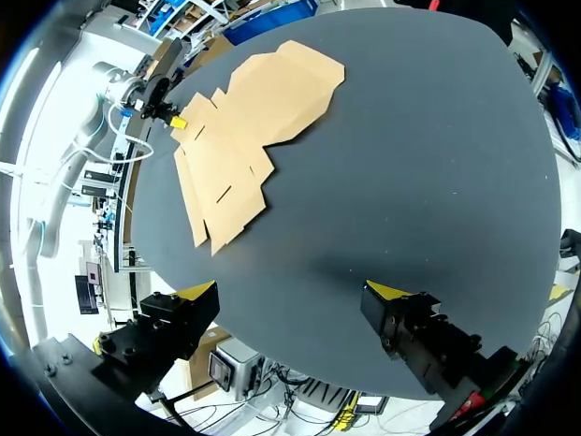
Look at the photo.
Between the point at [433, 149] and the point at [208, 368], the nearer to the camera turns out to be the point at [433, 149].
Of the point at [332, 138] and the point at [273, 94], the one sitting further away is the point at [273, 94].
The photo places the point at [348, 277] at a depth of 20.9 centimeters.
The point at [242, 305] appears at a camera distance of 28.1 centimeters.
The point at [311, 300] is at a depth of 22.8 centimeters.
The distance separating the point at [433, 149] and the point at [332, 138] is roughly 12.9 centimeters.
